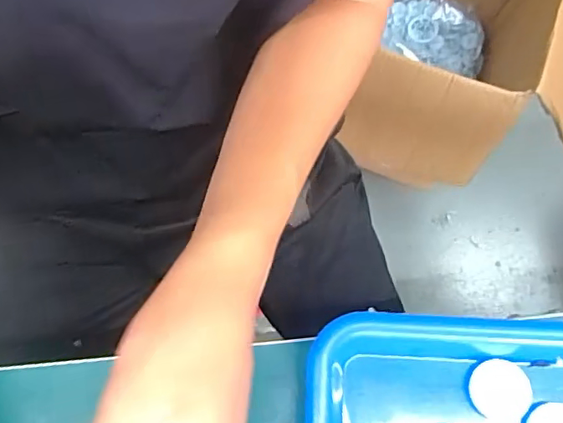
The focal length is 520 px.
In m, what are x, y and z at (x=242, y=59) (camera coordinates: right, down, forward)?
(-0.028, -0.104, 0.357)

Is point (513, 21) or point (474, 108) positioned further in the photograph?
point (513, 21)

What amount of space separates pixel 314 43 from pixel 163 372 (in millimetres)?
220

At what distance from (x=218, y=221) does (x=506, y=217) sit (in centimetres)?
99.0

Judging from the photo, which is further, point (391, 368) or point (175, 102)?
point (175, 102)

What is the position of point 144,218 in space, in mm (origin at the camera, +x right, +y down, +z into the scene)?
(-125, 6, 466)

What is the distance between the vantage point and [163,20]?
28.8cm

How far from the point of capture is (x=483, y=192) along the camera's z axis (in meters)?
1.12

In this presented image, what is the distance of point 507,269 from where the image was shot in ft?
3.51

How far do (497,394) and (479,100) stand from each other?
0.54 metres

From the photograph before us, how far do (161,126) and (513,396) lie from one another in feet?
0.90

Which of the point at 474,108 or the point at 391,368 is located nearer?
the point at 391,368

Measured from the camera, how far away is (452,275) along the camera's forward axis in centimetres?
106.5

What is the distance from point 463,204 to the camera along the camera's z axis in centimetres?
110.4

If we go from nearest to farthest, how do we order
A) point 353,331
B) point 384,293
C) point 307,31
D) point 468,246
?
1. point 353,331
2. point 307,31
3. point 384,293
4. point 468,246

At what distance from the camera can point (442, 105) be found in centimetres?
73.2

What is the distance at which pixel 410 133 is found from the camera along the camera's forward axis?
2.458 ft

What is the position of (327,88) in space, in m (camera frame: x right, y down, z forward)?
(0.028, -0.075, 0.319)

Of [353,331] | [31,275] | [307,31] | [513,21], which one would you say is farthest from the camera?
[513,21]

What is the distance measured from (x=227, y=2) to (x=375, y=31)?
0.356 feet

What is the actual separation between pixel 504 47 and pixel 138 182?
78.8 cm

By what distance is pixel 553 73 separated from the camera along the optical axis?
0.73m

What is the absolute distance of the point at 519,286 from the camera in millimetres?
1060
